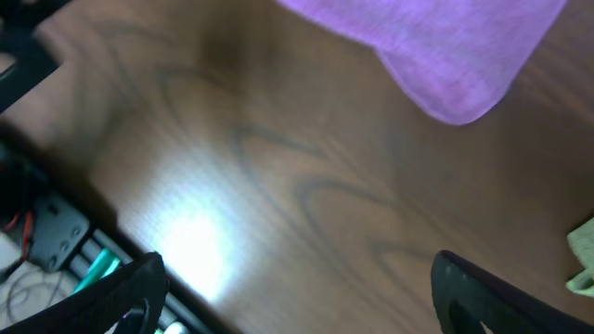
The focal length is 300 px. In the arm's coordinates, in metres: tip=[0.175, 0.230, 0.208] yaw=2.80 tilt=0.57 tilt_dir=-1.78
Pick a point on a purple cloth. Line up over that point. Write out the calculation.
Purple cloth: pixel (455, 45)
Spot straight below the gripper: (312, 228)
Offset right in the image ≈ 0.151 m
Offset up in the image ≈ 0.193 m
Image right, in the arm's axes = (cos(yaw), sin(yaw)) = (cos(2.80), sin(2.80)) = (-0.942, 0.335)
Image up, in the arm's axes = (-sin(yaw), cos(yaw)) = (-0.335, -0.942)
Move = offset right * image right + offset up * image up = 0.151 * (-0.942, 0.335) + 0.193 * (-0.335, -0.942) = (-0.207, -0.131) m
Target = tip + move = (0.175, 0.230) + (-0.207, -0.131) = (-0.032, 0.099) m
Distance to move = sqrt((-0.207)^2 + (-0.131)^2) = 0.245 m
Lined up already (within 0.02 m)? 0.245 >= 0.02, so no
